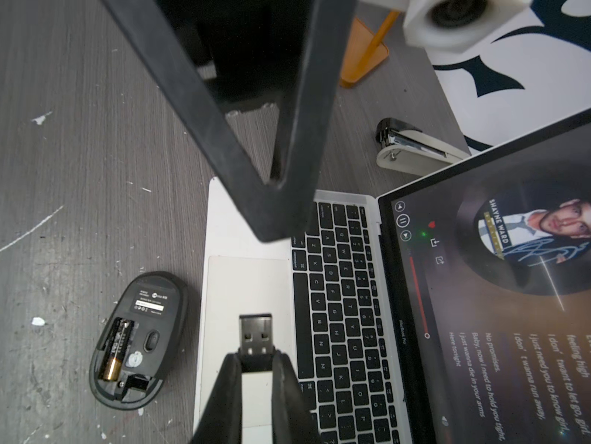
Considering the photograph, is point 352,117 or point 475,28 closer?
point 475,28

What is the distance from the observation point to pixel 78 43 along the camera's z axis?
0.256 meters

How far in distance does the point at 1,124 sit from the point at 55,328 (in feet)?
0.632

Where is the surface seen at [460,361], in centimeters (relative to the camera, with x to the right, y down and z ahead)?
(14.5, 11.7, 24.4)

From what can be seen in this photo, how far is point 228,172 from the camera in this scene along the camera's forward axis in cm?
6.6

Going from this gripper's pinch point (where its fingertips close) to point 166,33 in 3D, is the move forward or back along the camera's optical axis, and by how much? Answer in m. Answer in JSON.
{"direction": "back", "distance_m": 0.042}

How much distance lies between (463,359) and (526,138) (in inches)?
7.35

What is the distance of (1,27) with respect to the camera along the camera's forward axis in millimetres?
228

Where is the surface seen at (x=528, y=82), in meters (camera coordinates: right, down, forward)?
(0.337, -0.191, 0.419)

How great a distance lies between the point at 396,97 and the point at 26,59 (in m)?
0.497

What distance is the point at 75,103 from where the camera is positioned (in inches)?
9.26

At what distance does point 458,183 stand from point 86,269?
36.1 cm

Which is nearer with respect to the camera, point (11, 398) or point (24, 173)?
point (11, 398)

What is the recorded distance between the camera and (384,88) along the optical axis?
434 millimetres

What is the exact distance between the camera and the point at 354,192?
0.340 metres

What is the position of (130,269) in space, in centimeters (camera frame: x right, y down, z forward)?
(-15.3, 4.1, 21.0)

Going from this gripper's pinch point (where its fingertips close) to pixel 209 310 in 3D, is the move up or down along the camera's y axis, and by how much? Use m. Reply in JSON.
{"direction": "down", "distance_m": 0.026}

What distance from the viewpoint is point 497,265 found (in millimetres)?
239

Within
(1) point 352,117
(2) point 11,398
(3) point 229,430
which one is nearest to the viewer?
(3) point 229,430

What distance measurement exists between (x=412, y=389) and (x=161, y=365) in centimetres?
24.1

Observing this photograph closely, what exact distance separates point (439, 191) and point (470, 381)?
0.541ft

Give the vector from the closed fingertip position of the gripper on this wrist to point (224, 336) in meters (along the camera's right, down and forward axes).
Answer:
(-0.054, 0.047, 0.127)

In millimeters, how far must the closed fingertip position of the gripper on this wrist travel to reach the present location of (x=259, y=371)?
3

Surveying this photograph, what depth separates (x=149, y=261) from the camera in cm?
21.9

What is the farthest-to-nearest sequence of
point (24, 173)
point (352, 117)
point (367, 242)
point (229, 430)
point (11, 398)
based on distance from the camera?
point (352, 117)
point (367, 242)
point (24, 173)
point (11, 398)
point (229, 430)

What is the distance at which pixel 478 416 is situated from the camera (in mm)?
228

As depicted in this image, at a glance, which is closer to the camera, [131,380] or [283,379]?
[283,379]
